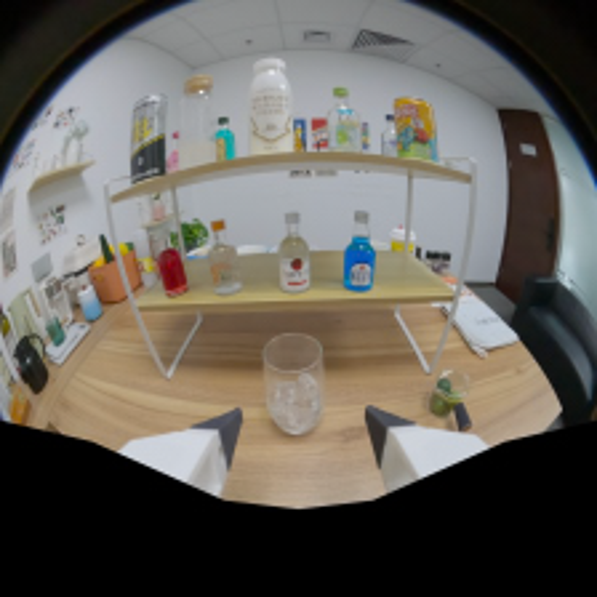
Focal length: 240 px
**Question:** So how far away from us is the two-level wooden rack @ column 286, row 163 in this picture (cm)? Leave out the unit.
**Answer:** 22.1

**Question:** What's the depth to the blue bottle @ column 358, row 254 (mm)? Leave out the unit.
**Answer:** 270

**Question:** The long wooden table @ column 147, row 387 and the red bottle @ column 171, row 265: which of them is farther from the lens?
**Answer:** long wooden table

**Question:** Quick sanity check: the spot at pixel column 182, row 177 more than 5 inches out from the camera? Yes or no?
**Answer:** Yes

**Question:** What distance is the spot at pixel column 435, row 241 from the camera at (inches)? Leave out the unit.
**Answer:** 80.4

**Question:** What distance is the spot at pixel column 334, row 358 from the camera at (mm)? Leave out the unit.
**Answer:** 412

